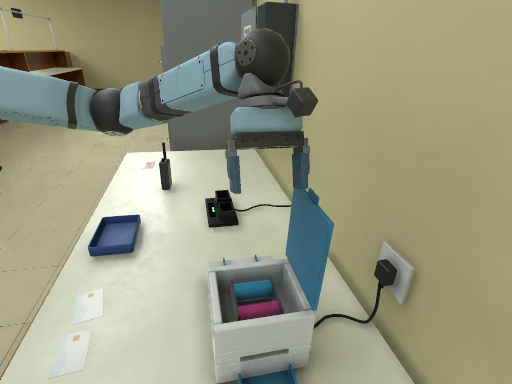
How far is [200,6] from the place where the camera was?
57.03 inches

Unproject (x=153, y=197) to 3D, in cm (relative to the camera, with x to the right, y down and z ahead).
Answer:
(-37.8, 2.0, 108.6)

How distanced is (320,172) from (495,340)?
560mm

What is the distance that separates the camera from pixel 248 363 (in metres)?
0.478

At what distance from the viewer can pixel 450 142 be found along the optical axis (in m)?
0.424

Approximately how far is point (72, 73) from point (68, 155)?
507.1 cm

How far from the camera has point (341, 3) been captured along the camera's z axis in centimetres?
69.1

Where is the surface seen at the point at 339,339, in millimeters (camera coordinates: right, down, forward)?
(163, 287, 573)

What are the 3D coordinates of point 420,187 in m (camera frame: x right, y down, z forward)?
(0.272, -0.007, 0.486)

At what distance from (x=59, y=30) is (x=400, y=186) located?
34.478 ft

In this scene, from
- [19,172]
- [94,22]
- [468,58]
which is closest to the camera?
[468,58]

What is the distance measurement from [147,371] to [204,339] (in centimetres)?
10.8

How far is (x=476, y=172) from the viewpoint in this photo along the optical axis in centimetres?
38.8

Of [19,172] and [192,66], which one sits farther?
[19,172]

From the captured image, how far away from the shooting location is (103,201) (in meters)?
1.046

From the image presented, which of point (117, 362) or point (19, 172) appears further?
point (19, 172)

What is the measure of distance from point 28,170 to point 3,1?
7.543 m

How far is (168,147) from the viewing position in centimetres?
424.0

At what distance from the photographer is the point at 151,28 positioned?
8577 mm

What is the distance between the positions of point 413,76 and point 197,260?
625 millimetres

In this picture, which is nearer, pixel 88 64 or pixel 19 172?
pixel 19 172

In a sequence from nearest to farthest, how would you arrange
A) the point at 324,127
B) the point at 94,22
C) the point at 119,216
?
the point at 324,127, the point at 119,216, the point at 94,22

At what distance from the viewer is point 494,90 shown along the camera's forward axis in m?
0.359
